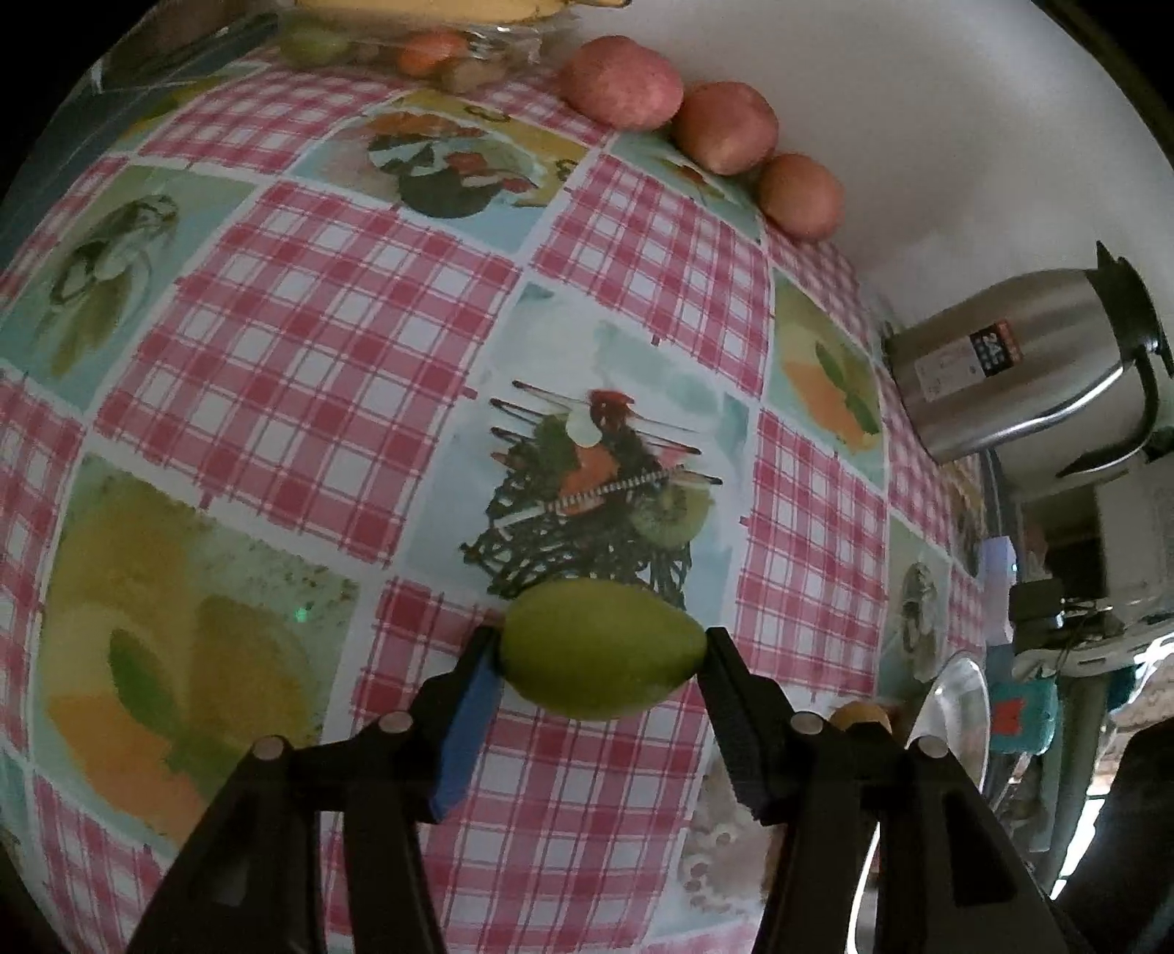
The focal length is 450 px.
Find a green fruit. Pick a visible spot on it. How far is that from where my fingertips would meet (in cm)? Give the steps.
Where the fingertips would meet: pixel (593, 633), depth ≈ 13.1 cm
Green fruit: pixel (596, 650), depth ≈ 10.0 cm
Forward = object depth - fingertip depth = 10.0 - 13.1 = -3.1 cm
Right of the fingertips ≈ 0.1 cm
Down from the fingertips ≈ -0.4 cm
Distance = √(forward² + right² + down²) = √((-3.1)² + 0.1² + (-0.4)²) = 3.1 cm
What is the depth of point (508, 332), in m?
0.147
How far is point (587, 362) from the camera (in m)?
0.160
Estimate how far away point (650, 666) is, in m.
0.100
